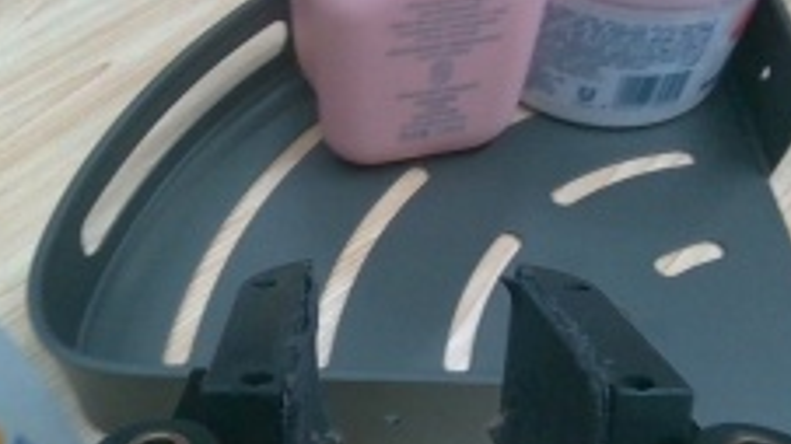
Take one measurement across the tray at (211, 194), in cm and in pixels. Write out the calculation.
Physical size ≈ 22.5 cm
Opposite edges: (58, 212), (783, 223)
Size in pixels = sqrt((783 - 58)^2 + (223 - 212)^2) = 725 px
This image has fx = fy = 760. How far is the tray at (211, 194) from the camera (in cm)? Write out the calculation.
Distance from the camera = focal length * physical size / size in pixels = 760 * 22.5 / 725 = 23.6 cm
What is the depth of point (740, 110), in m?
0.276
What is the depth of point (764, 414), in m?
0.210
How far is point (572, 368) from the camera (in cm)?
8.5
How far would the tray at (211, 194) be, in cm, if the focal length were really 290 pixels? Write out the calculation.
Distance from the camera = focal length * physical size / size in pixels = 290 * 22.5 / 725 = 9.0 cm
